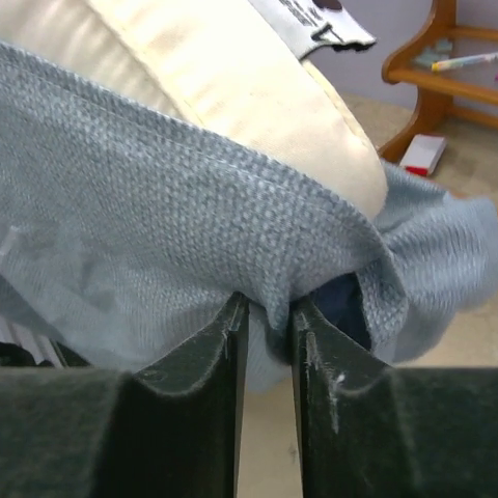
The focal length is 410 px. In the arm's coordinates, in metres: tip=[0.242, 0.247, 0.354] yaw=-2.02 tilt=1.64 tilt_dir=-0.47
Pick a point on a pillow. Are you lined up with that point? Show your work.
Pillow: at (205, 62)
Spot straight below the gripper: (268, 297)
Error right in the image ≈ 0.004 m
Error up in the image ≈ 0.030 m
Image right, in the arm's axes = (cos(yaw), sin(yaw)) = (cos(-2.02), sin(-2.02)) = (-0.434, -0.901)
Image up, in the arm's axes = (-sin(yaw), cos(yaw)) = (0.901, -0.434)
Move = error right × image right + error up × image up = 0.004 × (-0.434, -0.901) + 0.030 × (0.901, -0.434) = (0.025, -0.017) m
Goal = tip + move = (0.242, 0.247) + (0.025, -0.017) = (0.267, 0.230) m
Length of the move = √(0.025² + (-0.017)²) = 0.030 m
Lined up (within 0.02 m)? 0.030 ≥ 0.02, so no
